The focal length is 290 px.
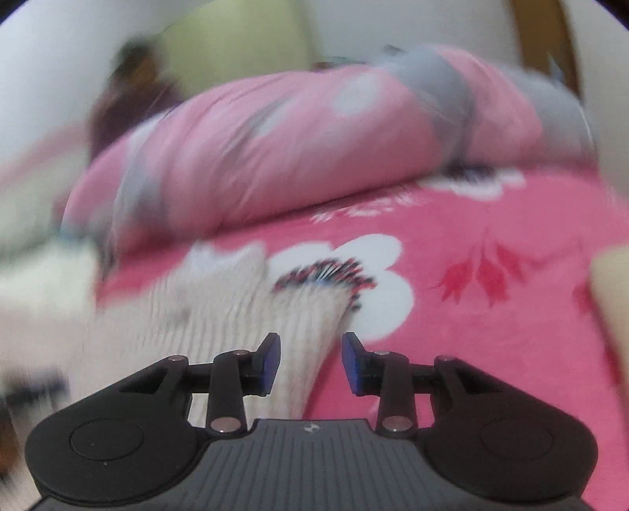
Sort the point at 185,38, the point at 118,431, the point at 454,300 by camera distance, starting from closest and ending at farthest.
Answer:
the point at 118,431 → the point at 454,300 → the point at 185,38

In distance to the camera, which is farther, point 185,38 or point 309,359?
point 185,38

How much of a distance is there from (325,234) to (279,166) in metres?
0.138

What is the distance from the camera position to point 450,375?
75 millimetres

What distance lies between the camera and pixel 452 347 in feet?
0.764

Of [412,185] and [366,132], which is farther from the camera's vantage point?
[412,185]

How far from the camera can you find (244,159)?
0.460 meters

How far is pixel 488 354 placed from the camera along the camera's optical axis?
8.40 inches

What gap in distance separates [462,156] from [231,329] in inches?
20.05

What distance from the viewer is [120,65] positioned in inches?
26.38

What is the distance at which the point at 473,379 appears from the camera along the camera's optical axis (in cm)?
7.3

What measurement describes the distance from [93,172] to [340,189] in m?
0.578

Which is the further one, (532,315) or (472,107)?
(472,107)

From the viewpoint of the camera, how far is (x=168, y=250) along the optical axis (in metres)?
0.592

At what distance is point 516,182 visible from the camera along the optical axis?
44.2 centimetres

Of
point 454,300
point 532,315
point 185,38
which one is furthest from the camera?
point 185,38

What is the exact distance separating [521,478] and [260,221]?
53.5 centimetres

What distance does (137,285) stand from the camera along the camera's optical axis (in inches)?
19.76

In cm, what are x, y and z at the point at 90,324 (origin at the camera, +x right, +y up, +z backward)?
(-39.2, -9.6, -40.0)

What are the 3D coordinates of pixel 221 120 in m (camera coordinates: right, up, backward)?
(-0.169, 0.272, -0.469)

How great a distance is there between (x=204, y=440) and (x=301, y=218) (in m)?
0.476

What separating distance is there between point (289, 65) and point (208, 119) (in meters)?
1.514

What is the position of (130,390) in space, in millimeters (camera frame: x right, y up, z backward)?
(-52, -34, -66)
